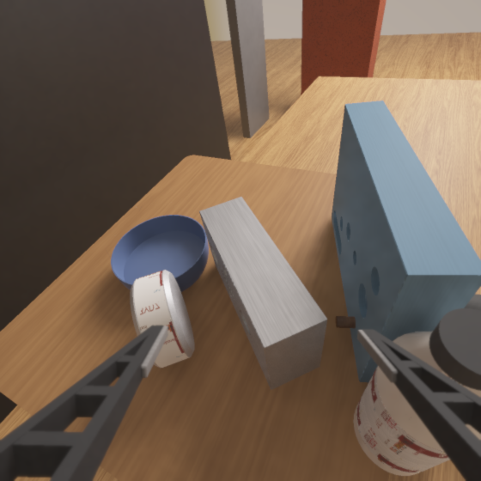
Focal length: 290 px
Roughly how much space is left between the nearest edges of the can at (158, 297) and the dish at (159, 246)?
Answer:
around 0.6 cm
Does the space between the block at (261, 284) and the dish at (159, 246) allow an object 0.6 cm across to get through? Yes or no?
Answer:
no
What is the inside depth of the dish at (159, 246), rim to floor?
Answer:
around 2.6 cm
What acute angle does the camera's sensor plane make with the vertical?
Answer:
around 45 deg
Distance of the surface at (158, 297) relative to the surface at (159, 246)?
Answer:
around 16.4 cm
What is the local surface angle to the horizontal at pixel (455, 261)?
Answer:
around 0 deg
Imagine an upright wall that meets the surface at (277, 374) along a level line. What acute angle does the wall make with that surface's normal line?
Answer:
around 90 deg
